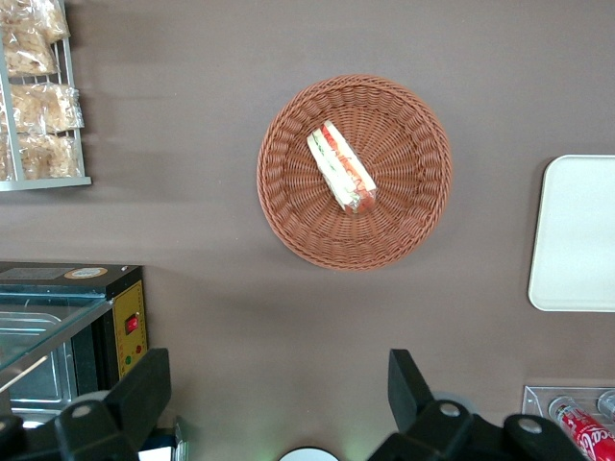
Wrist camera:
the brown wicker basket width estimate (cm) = 28.9
